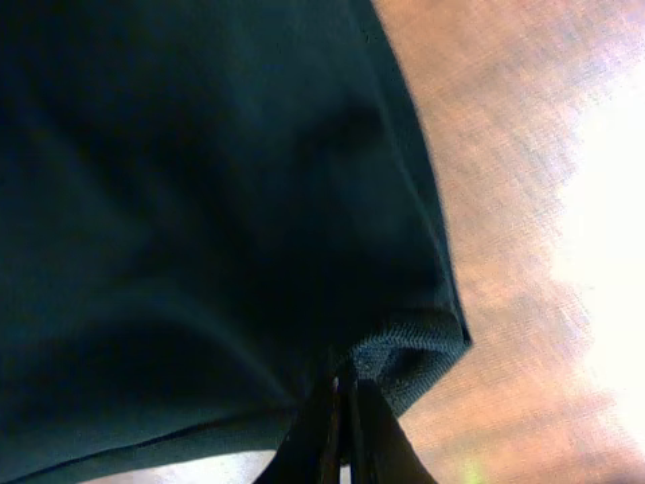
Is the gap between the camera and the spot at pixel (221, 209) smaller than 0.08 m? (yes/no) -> no
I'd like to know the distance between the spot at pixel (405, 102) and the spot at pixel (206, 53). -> 0.072 m
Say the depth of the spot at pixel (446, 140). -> 0.153 m
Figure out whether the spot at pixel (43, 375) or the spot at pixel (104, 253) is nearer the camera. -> the spot at pixel (104, 253)
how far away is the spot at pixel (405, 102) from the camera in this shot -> 0.150 m
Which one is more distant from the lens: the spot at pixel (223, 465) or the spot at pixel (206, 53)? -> the spot at pixel (223, 465)
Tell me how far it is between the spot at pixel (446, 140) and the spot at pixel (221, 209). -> 0.093 m
